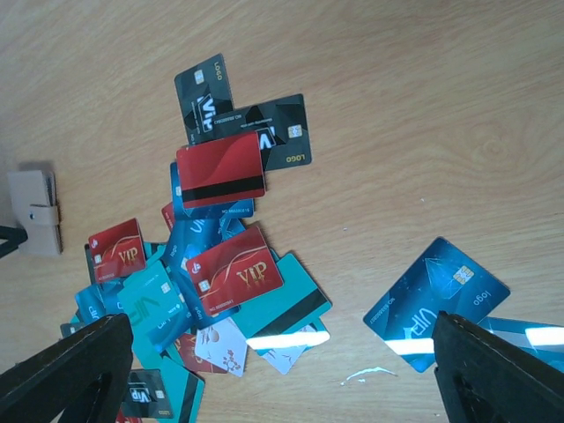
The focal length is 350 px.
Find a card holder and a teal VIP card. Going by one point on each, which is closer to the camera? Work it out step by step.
Card holder: at (32, 187), depth ≈ 40.7 cm
Teal VIP card: at (280, 312), depth ≈ 28.5 cm
Comparison: 28.5 < 40.7
Answer: teal VIP card
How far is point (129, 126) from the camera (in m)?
0.35
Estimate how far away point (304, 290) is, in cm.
27.5
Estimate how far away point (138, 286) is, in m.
0.36
